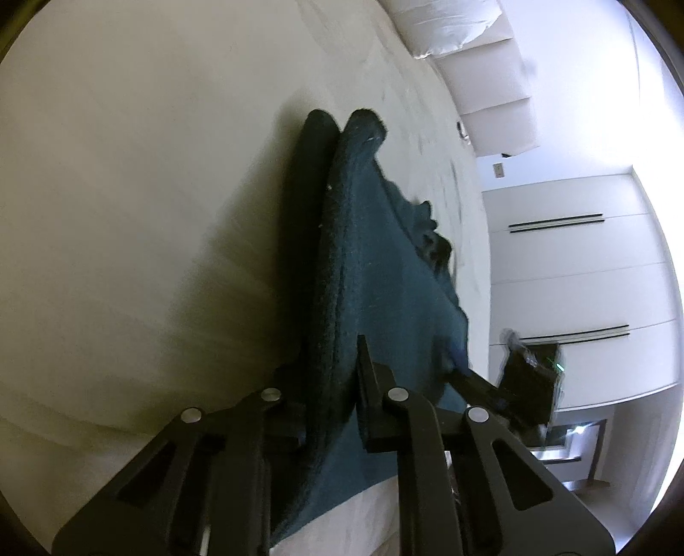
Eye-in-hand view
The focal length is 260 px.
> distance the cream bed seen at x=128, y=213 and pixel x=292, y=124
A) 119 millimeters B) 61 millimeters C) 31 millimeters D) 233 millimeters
A)
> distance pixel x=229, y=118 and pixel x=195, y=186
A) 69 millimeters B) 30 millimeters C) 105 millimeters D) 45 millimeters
D)
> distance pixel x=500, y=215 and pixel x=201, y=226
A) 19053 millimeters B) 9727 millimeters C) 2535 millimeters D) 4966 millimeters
C)
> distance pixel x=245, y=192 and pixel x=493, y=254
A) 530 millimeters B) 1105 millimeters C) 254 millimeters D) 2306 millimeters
D)
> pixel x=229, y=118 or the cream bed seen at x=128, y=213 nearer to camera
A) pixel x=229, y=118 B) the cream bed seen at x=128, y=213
B)
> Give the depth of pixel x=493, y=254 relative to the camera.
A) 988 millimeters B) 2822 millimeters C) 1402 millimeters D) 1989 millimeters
D)
